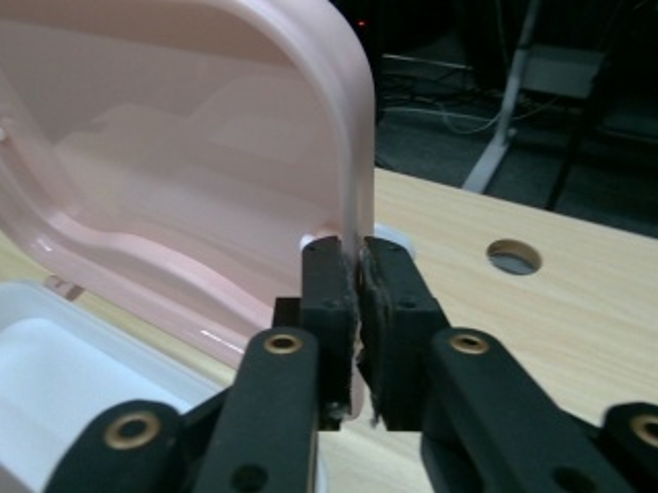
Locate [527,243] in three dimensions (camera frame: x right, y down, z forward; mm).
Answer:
(192, -3, 440)

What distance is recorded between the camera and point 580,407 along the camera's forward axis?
12.49 inches

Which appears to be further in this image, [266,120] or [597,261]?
[597,261]

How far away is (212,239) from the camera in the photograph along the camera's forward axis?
182mm

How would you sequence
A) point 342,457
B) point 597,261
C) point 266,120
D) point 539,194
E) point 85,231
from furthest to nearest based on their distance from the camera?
1. point 539,194
2. point 597,261
3. point 342,457
4. point 85,231
5. point 266,120

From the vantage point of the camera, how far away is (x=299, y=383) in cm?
6.1

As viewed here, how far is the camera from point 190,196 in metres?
0.173

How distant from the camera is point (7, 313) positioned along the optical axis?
0.244 metres

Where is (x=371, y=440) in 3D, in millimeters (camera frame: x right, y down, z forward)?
(28, 132, 303)

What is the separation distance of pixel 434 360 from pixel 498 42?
1.929m

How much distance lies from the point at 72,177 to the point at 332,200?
146mm

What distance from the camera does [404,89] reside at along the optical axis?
6.883 ft

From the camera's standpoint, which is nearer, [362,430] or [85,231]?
[85,231]

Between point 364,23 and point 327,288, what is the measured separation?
1.969 meters

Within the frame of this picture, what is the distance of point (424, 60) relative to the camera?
2056 mm

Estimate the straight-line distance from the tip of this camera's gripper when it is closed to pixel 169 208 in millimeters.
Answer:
104

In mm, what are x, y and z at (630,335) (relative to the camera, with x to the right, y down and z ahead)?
(238, 71, 361)

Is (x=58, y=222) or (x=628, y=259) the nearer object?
(x=58, y=222)

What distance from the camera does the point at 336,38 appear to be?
0.082 meters

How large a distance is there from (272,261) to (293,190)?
4.5 cm

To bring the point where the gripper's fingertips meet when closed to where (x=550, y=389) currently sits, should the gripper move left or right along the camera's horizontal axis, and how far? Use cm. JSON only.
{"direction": "right", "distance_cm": 15.5}

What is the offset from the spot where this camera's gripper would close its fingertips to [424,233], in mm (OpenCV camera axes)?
(91, -20, 343)

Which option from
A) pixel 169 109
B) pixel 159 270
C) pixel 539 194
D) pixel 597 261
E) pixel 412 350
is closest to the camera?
pixel 412 350

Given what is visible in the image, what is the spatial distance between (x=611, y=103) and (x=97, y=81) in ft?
3.943

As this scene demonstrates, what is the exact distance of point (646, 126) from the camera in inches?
39.82

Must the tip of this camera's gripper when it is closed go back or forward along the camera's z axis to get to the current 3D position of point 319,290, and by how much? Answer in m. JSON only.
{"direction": "back", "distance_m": 0.033}

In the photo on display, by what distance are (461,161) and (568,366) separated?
1.398 meters
